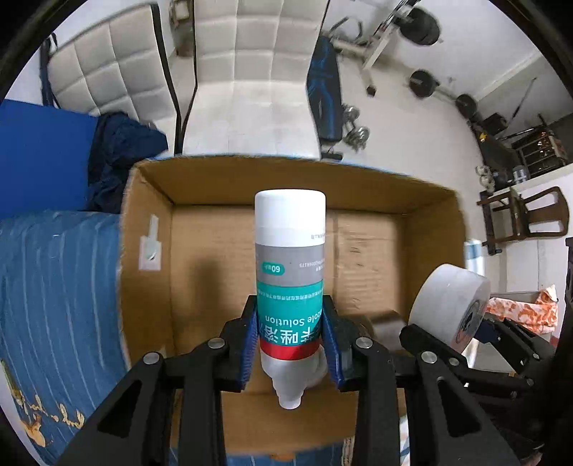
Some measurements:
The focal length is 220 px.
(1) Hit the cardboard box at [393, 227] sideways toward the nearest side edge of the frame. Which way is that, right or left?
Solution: right
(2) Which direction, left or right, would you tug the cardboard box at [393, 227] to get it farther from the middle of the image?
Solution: right
